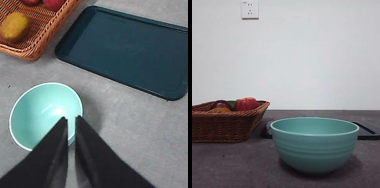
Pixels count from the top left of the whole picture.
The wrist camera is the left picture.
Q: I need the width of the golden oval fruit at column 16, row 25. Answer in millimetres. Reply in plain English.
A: Around 70 mm across.
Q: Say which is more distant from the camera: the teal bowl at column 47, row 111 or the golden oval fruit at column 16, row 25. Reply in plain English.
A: The golden oval fruit sits farther back.
